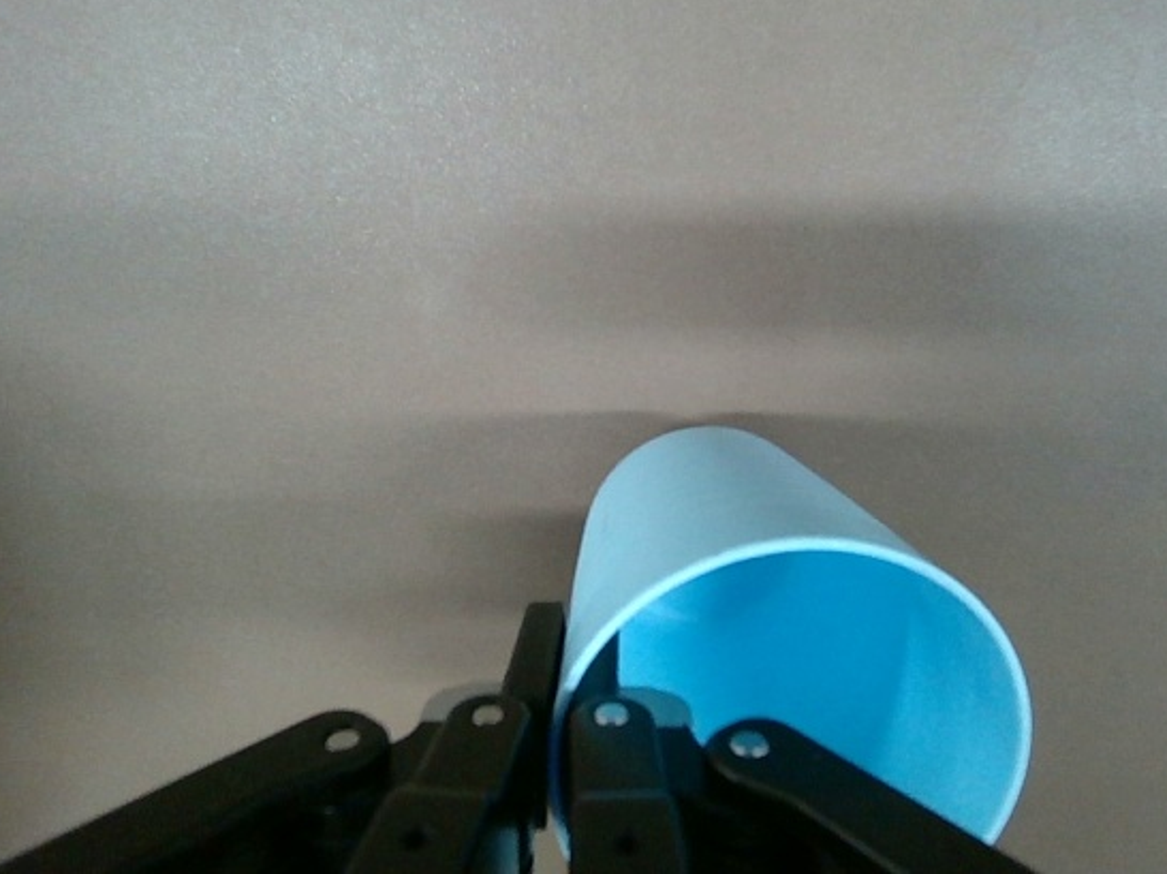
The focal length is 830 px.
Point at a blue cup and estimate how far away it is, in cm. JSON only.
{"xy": [759, 597], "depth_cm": 21.5}
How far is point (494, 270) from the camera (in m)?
0.211
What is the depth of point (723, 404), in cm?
21.8
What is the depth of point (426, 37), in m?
0.199
